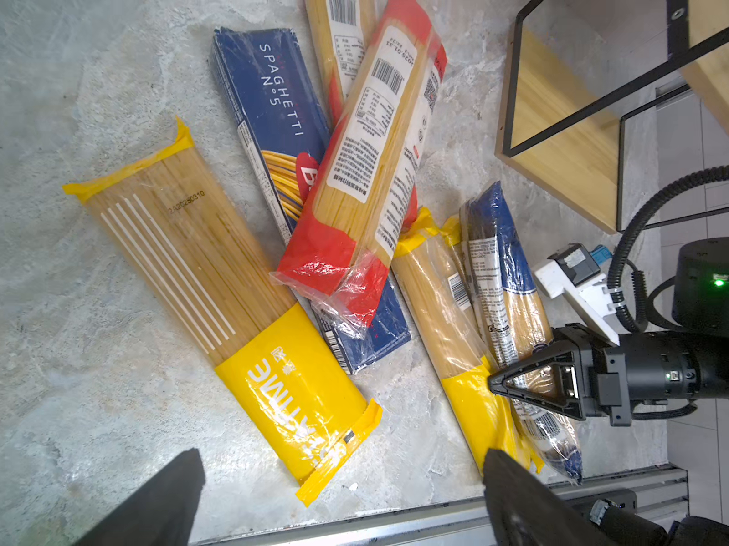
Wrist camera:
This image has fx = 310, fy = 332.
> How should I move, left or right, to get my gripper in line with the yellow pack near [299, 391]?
Left
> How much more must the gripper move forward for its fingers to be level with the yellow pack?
4.3 inches
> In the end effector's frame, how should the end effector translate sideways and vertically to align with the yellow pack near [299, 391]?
Left: 1.4 inches; down: 3.3 inches
